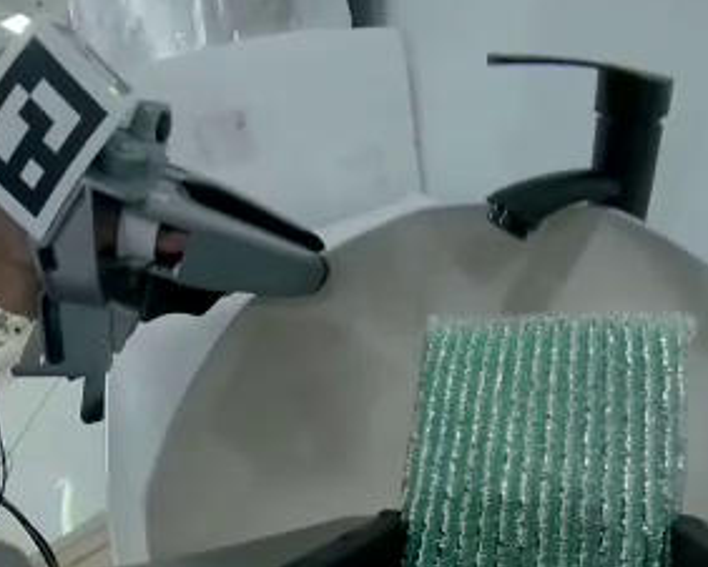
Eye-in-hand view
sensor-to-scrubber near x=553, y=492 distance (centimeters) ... 6.9
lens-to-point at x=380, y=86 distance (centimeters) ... 51.3
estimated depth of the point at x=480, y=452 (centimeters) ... 8.5
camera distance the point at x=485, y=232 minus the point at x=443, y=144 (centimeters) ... -28.0
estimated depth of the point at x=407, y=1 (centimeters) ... 46.8
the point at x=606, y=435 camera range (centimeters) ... 6.9
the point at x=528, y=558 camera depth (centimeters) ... 6.5
